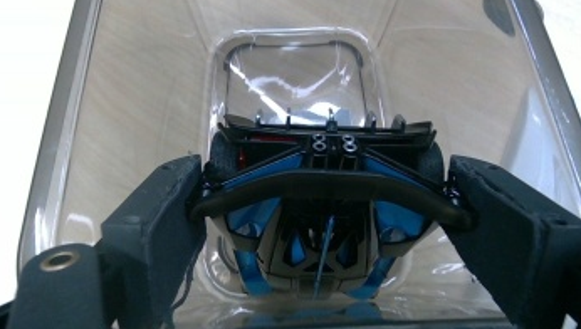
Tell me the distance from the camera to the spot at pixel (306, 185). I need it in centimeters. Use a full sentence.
Looking through the camera, the spot at pixel (306, 185) is about 7.9 cm away.
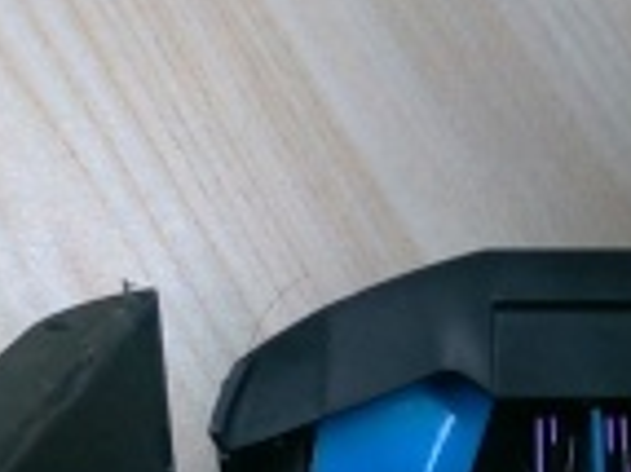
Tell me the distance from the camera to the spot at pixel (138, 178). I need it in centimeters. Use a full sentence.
Looking through the camera, the spot at pixel (138, 178) is about 13.3 cm away.
